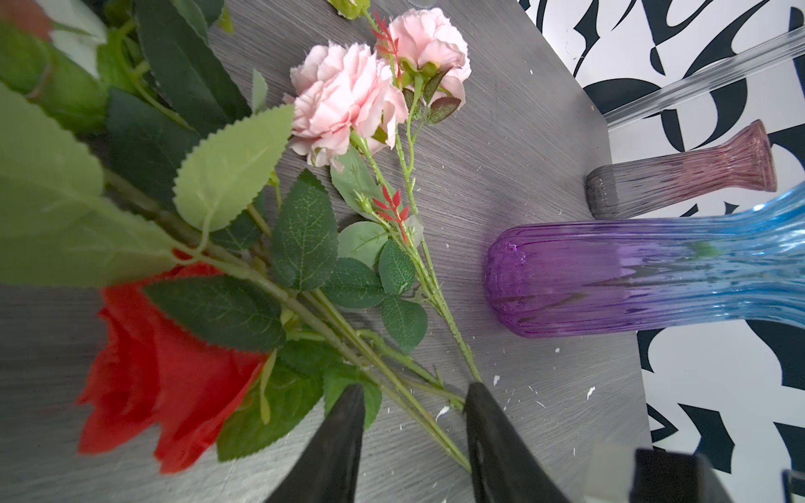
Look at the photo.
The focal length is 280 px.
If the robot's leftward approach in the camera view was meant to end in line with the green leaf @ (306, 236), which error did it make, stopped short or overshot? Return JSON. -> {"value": "stopped short"}
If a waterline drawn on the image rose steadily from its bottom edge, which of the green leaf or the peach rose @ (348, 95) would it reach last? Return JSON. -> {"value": "the peach rose"}
